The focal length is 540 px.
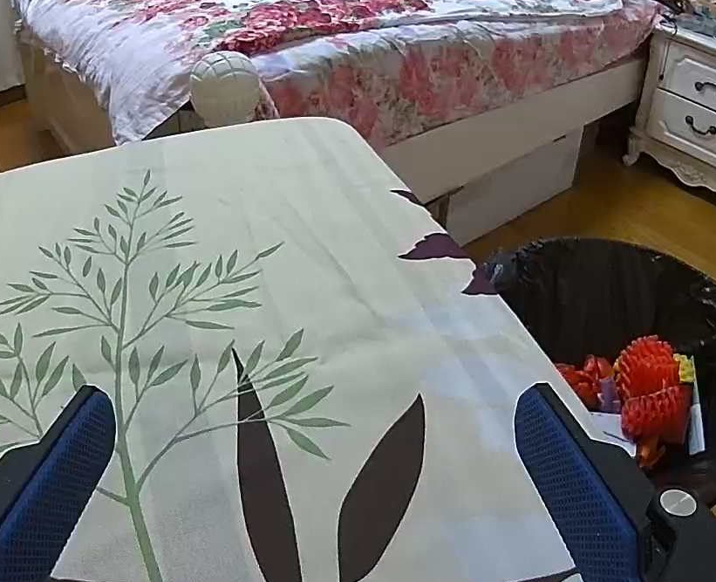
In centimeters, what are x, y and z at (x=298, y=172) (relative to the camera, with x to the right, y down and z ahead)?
(-4.4, -8.9, 39.5)

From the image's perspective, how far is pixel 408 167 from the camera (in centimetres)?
100.3

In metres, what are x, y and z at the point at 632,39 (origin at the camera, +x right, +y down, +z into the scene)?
(0.898, -0.776, 1.426)

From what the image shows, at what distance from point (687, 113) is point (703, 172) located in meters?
0.217

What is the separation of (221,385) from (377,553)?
10.4cm

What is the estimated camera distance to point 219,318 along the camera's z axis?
27.1cm

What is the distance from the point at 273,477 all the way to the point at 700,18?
2060 mm

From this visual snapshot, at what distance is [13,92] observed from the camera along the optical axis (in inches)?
90.64

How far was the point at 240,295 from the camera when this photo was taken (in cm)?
28.6

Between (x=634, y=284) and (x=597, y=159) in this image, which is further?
(x=597, y=159)

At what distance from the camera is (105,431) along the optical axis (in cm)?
11.1

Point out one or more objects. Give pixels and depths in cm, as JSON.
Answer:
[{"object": "bed", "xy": [333, 34], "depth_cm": 78.2}]

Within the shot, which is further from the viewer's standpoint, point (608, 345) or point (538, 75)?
point (538, 75)

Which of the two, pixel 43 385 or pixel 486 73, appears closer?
pixel 43 385

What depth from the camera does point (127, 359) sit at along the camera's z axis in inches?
9.60

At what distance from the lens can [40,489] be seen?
0.256 ft

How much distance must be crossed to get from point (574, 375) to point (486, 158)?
85.3 cm

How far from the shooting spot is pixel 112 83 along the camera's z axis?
0.682 meters
